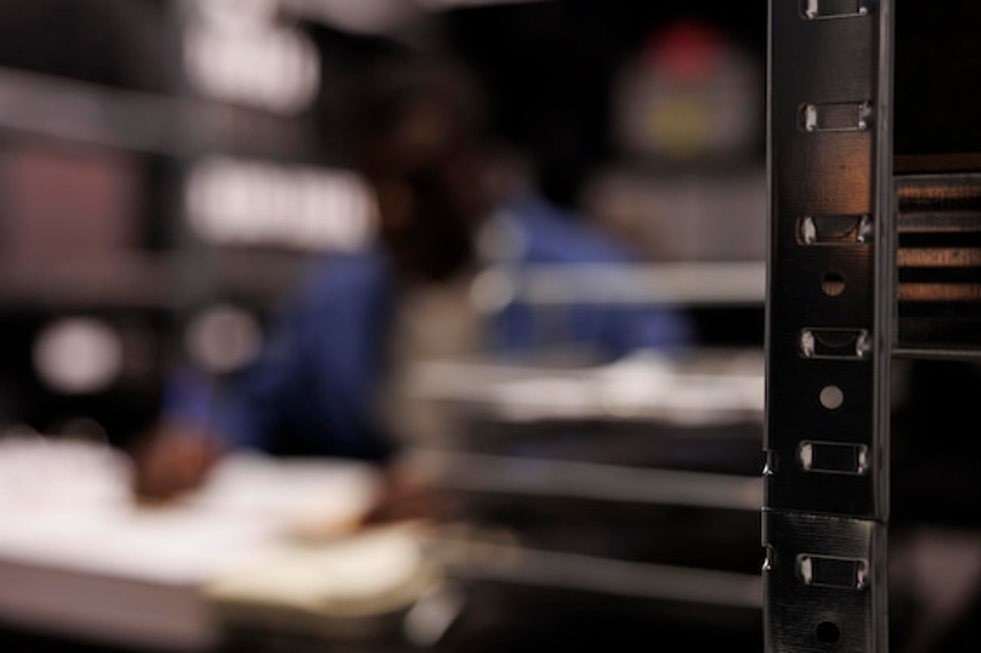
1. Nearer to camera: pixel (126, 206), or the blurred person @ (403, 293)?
the blurred person @ (403, 293)
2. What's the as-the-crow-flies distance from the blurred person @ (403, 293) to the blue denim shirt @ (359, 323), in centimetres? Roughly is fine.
9cm
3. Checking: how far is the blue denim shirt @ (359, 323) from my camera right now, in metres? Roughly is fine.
2.46m
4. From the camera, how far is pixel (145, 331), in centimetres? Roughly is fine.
287cm
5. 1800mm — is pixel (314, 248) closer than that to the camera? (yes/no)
no
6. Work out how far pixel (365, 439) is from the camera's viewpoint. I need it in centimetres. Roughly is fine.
246cm
